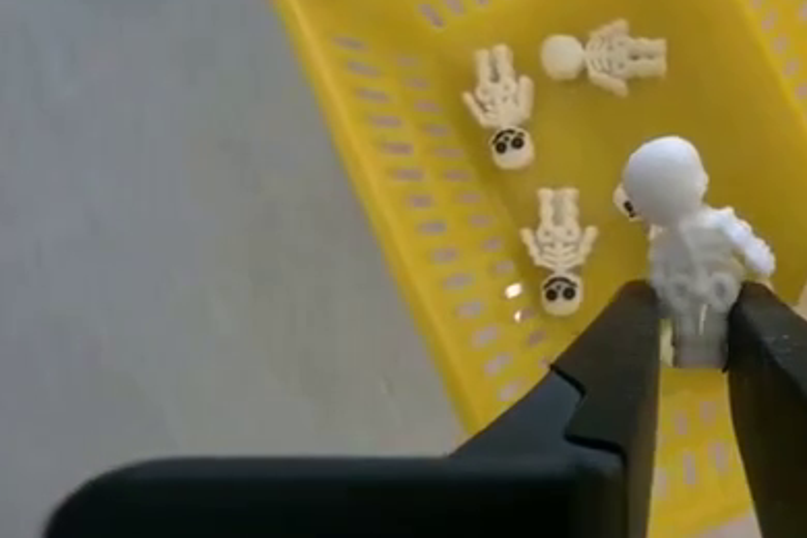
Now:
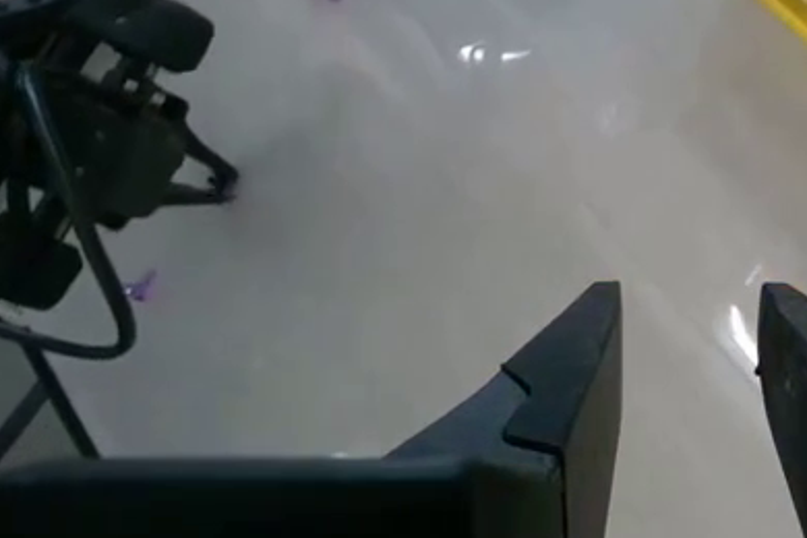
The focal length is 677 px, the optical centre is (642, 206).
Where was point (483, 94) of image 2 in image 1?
out of view
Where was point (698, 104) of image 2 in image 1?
[287, 267]
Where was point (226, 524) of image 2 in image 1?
on the gripper
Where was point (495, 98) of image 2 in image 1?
out of view
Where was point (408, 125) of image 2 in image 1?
out of view
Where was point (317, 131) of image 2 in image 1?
out of view
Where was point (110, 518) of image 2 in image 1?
on the gripper
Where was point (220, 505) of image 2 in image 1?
on the gripper
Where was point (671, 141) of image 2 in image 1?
[224, 315]
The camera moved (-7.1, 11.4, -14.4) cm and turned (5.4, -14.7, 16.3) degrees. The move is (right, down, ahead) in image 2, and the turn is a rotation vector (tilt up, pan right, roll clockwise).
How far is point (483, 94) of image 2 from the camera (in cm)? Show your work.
In image 1: out of view, so can't triangulate
Depth by eye ≈ 40.5 cm
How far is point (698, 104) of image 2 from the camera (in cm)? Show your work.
In image 1: (287, 267)
Lens distortion: small
Corrected for the turn = (287, 267) rotated by (-5.4, 14.7, -16.3) degrees = (517, 391)
Disparity in y = 391 − 104 = 287 px
Pixels from centre = 391 − 206 = 185 px
Depth = (focal length × move down − pixels from centre × move ahead) ÷ disparity = (677 × 11.4 − 185 × (-14.4)) ÷ 287 = (7717.8 − (-2664)) ÷ 287 = 10381.8 ÷ 287 = 36.2 cm
